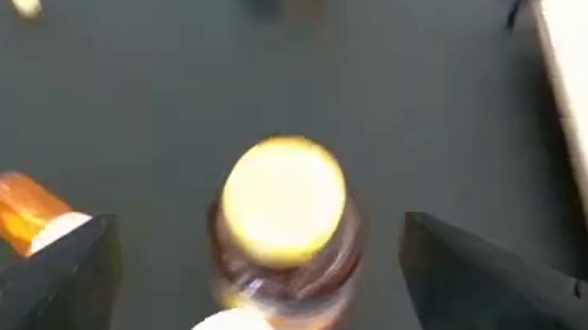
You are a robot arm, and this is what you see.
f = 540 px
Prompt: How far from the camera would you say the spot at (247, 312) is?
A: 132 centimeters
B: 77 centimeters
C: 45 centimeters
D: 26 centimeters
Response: D

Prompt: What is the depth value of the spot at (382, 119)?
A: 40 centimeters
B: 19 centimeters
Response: A

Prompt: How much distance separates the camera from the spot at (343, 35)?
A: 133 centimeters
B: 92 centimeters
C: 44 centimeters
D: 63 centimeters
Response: C

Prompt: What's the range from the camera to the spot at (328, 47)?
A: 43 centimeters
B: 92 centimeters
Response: A

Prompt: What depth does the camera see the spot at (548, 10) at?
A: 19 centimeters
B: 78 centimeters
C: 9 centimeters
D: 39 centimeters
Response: D

